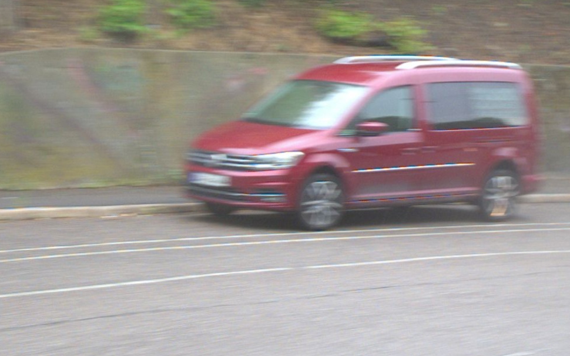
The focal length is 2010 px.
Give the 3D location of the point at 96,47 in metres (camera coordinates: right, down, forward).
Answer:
(-2.37, -1.63, 25.41)

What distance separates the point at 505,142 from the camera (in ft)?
77.4

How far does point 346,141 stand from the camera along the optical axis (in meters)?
21.9

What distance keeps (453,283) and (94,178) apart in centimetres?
806

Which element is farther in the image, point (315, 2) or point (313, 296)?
point (315, 2)

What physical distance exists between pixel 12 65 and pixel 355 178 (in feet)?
16.0

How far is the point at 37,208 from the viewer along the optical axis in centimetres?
2135

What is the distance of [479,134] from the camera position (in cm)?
2336

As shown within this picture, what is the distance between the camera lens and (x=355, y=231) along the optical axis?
21854mm

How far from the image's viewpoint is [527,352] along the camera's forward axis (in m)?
13.7

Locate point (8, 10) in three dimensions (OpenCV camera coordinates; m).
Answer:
(-3.41, -2.05, 24.96)

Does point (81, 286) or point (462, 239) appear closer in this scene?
point (81, 286)

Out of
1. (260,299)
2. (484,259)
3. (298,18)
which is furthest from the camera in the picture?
(298,18)

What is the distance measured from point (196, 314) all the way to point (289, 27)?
13.2 metres

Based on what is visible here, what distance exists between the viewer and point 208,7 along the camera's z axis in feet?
87.9

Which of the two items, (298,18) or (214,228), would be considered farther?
(298,18)

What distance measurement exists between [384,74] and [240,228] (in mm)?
2747

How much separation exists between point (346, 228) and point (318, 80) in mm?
2022

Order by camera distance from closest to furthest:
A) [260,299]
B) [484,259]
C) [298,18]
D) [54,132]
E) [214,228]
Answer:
[260,299] < [484,259] < [214,228] < [54,132] < [298,18]

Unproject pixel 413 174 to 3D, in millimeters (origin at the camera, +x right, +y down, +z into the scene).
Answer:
(1433, -34, 22488)

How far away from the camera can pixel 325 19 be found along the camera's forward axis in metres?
28.4

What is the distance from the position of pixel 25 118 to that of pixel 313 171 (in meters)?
4.43

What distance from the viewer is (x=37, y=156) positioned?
24.3 metres
